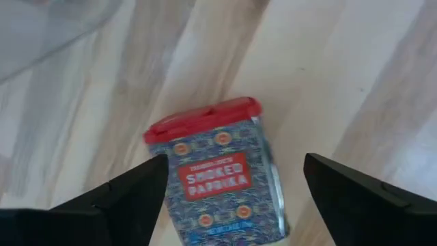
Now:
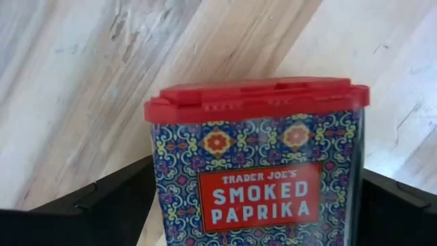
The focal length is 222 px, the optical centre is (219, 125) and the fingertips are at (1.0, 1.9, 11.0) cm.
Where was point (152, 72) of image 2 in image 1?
[148, 112]
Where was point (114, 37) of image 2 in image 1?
[122, 93]
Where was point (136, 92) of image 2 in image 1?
[140, 124]
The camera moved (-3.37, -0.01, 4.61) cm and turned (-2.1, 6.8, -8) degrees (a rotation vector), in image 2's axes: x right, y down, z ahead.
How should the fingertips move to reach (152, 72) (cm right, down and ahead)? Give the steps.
Match in image 1: (148, 112)
Lens distortion: small
With the camera's turn undone = (148, 112) rotated by (2.1, -6.8, 8) degrees = (121, 91)
Parallax in x = 121 - 152 = -31 px
Pixels from centre = 121 - 219 = -98 px
Depth = (focal length × move right - pixels from centre × move ahead) / parallax = (222 × (-3.37) - (-98) × 4.61) / (-31) = (-748.14 - (-451.78)) / (-31) = -296.36 / (-31) = 9.6 cm
Right of the camera = (x - centre x) × depth / focal length = (152 - 219) × 9.6 / 222 = -2.9 cm
Down from the camera = (y - centre y) × depth / focal length = (72 - 125) × 9.6 / 222 = -2.3 cm
From the fingertips = (right, down, depth) - fingertips = (-2.9, -2.3, 9.6) - (1.0, 1.9, 11.0) = (-3.9, -4.2, -1.4) cm
Between the fingers? no
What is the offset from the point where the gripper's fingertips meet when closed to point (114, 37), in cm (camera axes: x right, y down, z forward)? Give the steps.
Match in image 1: (122, 93)
Lens distortion: small
With the camera's turn undone = (122, 93) rotated by (2.1, -6.8, 8) degrees = (94, 66)
Parallax in y = 66 - 37 = 29 px
Pixels from centre = 66 - 125 = -59 px
Depth = (focal length × move down - pixels from centre × move ahead) / parallax = (222 × (-0.01) - (-59) × 4.61) / 29 = (-2.22 - (-271.99)) / 29 = 269.77 / 29 = 9.3 cm
Right of the camera = (x - centre x) × depth / focal length = (114 - 219) × 9.3 / 222 = -4.4 cm
Down from the camera = (y - centre y) × depth / focal length = (37 - 125) × 9.3 / 222 = -3.7 cm
From the fingertips = (right, down, depth) - fingertips = (-4.4, -3.7, 9.3) - (1.0, 1.9, 11.0) = (-5.4, -5.6, -1.7) cm
Between the fingers? no
